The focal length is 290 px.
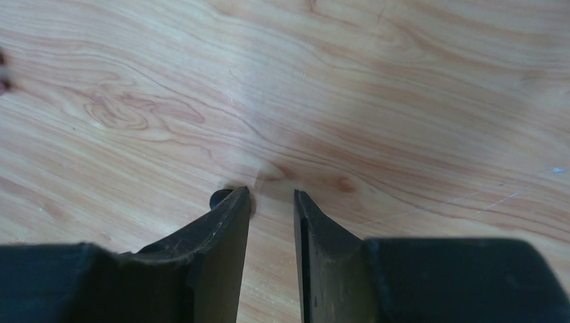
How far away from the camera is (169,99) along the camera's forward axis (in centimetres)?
15.4

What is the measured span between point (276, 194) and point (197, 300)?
0.093 m

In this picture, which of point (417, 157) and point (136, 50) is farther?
point (136, 50)

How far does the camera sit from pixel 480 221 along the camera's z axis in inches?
5.04

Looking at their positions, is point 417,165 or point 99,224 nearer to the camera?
point 417,165

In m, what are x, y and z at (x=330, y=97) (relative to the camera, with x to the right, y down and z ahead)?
(0.021, -0.028, 0.128)

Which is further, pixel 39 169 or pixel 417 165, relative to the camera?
pixel 39 169

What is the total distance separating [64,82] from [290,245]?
166 mm

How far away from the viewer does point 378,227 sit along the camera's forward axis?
0.144 m

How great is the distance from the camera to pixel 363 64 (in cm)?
12.0

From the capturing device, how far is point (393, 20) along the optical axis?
11.1cm

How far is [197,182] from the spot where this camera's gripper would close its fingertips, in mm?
48

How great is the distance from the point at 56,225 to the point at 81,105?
11.7cm

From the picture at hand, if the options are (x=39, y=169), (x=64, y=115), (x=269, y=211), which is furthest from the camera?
(x=39, y=169)

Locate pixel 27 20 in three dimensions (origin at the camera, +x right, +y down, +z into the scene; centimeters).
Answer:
(-14.5, -7.9, 16.3)

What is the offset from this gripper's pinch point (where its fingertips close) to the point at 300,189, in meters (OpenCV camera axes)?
(0.015, -0.003, 0.000)

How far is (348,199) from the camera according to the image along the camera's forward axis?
143 millimetres

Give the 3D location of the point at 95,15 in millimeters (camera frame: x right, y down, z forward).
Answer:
(-98, -75, 149)

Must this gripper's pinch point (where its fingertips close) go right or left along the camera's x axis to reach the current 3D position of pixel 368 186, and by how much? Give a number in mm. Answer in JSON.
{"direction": "right", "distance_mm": 47}

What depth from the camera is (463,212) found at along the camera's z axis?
129 mm

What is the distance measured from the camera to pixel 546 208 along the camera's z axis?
0.118m

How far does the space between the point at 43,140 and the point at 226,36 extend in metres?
0.158

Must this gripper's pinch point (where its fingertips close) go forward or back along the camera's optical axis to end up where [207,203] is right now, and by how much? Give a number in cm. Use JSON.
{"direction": "forward", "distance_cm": 2.3}

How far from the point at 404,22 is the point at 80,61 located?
0.557 feet

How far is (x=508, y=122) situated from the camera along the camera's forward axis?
11.1 centimetres

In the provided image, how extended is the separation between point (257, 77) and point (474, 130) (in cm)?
9.5

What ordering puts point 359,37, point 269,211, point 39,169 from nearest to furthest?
1. point 359,37
2. point 269,211
3. point 39,169
